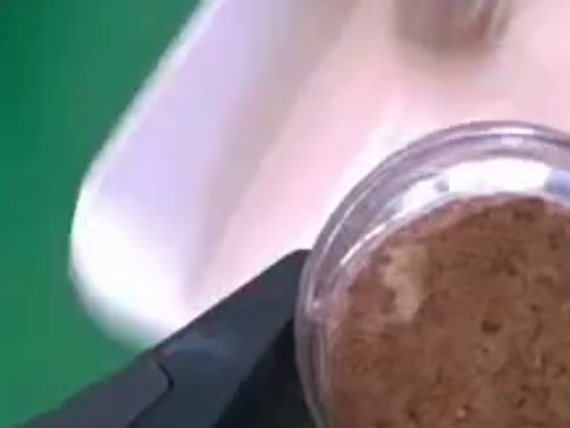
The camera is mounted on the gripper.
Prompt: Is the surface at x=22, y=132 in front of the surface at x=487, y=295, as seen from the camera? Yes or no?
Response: No.

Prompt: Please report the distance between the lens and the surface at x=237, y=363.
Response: 7.6 centimetres.

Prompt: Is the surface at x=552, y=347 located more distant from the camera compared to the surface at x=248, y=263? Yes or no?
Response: No.

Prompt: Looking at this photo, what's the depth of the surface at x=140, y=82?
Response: 30.6 centimetres.

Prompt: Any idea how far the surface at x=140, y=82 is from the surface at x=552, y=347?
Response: 25.3 centimetres.

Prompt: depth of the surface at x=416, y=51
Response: 29.1 centimetres.

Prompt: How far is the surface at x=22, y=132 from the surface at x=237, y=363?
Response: 25.0 centimetres.

